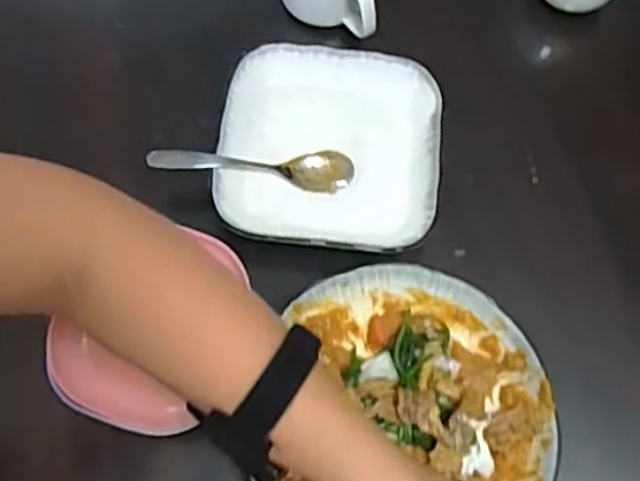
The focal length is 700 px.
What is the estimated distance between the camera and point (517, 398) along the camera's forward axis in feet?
1.80

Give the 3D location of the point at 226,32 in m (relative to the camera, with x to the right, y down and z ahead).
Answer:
(-0.098, -0.218, 0.713)

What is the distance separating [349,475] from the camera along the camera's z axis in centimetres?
35.9

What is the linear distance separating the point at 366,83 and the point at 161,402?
12.98 inches

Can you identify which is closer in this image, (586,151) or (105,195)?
(105,195)

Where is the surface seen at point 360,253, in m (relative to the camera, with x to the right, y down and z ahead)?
(0.033, 0.008, 0.578)

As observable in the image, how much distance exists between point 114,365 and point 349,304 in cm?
18.6

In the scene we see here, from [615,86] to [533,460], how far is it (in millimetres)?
409

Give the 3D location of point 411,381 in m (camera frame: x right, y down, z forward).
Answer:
(0.066, 0.099, 0.529)

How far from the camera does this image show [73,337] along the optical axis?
0.55m

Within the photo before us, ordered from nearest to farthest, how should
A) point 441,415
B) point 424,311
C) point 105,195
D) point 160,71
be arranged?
point 105,195
point 441,415
point 424,311
point 160,71

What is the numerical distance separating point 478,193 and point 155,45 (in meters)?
0.36

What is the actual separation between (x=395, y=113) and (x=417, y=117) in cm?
2.1

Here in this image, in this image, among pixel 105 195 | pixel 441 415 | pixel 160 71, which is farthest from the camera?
pixel 160 71

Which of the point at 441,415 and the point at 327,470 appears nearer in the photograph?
the point at 327,470

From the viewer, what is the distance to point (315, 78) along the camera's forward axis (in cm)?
65.5

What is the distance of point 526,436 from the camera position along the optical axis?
1.739 feet

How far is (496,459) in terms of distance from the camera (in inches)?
20.99

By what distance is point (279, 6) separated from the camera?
27.91 inches

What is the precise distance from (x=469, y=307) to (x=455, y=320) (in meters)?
0.02

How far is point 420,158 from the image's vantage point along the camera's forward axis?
2.070 ft

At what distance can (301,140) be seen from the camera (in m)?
0.65

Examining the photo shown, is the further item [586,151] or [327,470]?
[586,151]
